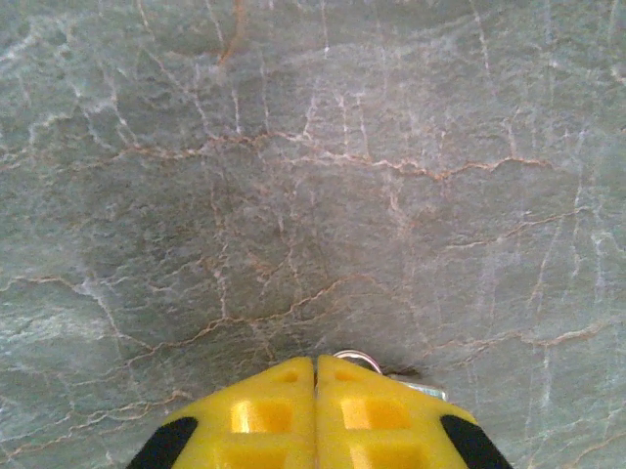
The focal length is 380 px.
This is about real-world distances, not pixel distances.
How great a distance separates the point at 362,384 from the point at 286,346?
25 mm

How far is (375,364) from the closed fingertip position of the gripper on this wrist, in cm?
1.8

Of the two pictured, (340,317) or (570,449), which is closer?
(340,317)

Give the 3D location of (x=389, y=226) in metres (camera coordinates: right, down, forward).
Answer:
(0.017, -0.001, 0.091)

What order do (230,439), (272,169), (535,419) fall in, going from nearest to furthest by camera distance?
(230,439), (272,169), (535,419)

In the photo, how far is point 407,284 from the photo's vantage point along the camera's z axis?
9.7 centimetres

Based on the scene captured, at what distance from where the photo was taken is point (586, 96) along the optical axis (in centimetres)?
9.3

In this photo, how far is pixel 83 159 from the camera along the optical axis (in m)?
0.07

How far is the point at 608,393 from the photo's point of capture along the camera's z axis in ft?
0.43

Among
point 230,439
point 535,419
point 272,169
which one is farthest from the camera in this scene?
point 535,419

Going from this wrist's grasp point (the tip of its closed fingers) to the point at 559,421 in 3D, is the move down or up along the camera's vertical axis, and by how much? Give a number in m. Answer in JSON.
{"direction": "down", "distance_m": 0.030}

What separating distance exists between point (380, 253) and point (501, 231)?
3.4cm

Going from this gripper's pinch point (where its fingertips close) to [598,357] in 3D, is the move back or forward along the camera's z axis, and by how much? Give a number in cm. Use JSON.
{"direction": "forward", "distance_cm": 3.0}

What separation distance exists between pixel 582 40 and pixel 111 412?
140 mm

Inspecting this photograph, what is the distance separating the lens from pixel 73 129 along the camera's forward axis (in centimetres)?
6.9

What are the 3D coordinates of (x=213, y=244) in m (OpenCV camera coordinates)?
(-0.022, 0.003, 0.082)

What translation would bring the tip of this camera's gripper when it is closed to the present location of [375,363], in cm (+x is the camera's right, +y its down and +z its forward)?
(1.5, 0.0, 0.9)

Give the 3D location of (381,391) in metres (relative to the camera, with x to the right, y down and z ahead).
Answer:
(0.012, 0.030, 0.072)

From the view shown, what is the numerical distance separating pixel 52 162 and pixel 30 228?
0.045 feet

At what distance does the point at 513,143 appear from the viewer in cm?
9.2

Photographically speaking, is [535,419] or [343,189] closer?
[343,189]

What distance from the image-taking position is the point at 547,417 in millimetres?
127

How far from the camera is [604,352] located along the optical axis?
12.4cm

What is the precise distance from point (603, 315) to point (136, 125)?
5.51 inches

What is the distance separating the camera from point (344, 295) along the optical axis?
3.69 inches
